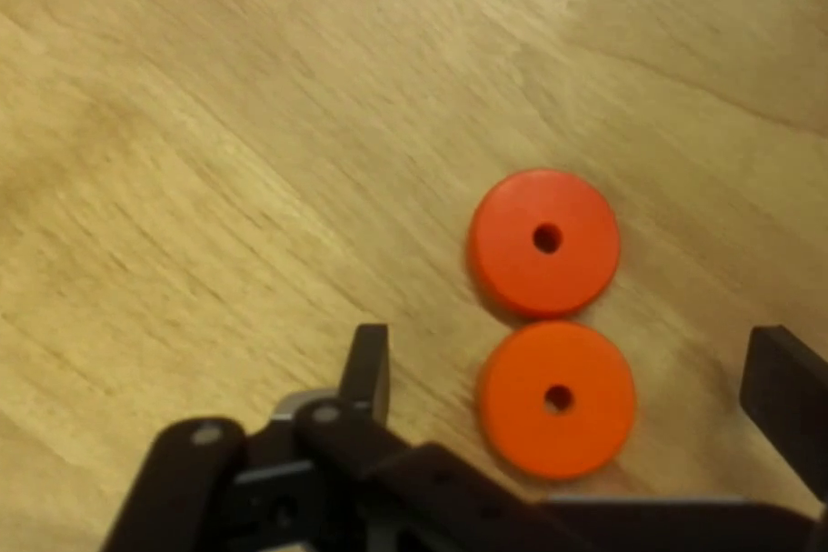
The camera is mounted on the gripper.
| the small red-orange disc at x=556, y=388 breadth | 0.037 meters |
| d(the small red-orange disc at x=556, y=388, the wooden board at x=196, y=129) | 0.111 meters |
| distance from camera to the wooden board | 0.169 meters |
